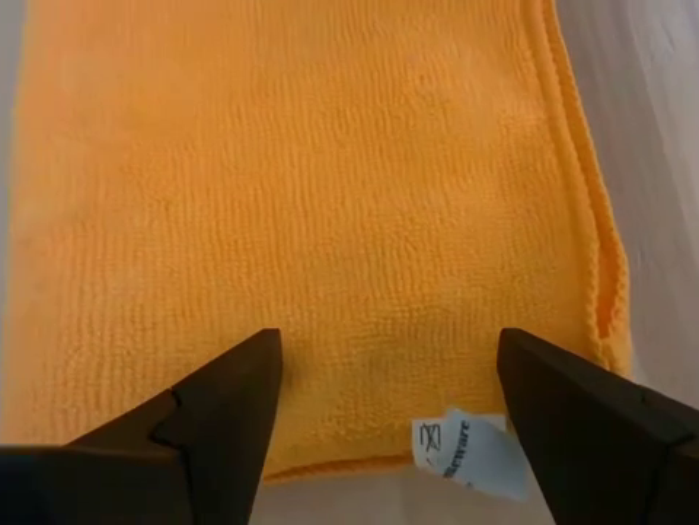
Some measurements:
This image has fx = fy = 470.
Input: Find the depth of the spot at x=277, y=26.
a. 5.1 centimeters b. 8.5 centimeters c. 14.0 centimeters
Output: c.
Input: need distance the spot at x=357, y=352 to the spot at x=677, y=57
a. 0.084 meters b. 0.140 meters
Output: b.
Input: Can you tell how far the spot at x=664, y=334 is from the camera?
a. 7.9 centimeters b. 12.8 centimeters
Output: b.
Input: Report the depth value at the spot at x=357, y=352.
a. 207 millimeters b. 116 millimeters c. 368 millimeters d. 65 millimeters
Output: b.
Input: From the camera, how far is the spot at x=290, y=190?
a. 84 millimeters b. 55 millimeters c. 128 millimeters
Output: c.
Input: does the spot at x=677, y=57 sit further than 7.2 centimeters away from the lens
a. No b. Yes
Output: b.
